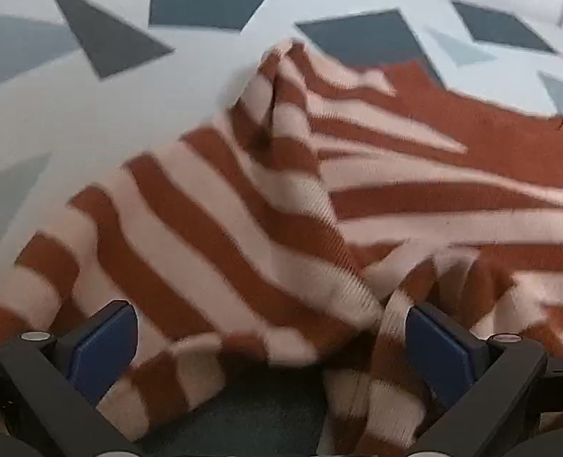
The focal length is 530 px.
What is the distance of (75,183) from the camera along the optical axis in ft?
0.750

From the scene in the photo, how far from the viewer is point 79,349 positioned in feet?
0.340

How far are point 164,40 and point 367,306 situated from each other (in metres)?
0.214

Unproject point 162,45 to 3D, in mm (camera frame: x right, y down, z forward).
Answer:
(-72, -110, 306)

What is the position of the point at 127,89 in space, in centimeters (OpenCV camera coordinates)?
(-8.3, -7.4, 27.5)

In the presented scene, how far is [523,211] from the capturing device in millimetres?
241

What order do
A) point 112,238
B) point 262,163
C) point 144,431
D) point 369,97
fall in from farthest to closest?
point 369,97
point 262,163
point 112,238
point 144,431

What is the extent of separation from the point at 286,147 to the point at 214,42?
128 millimetres

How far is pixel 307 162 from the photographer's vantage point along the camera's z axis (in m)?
0.224

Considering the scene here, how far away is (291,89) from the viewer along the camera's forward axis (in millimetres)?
250

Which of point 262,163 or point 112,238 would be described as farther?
point 262,163

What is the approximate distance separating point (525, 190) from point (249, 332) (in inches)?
6.99

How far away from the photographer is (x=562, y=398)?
0.087 meters

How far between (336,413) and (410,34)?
30.2 centimetres

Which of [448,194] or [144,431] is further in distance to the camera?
[448,194]

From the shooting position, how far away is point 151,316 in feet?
0.606

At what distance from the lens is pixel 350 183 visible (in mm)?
245
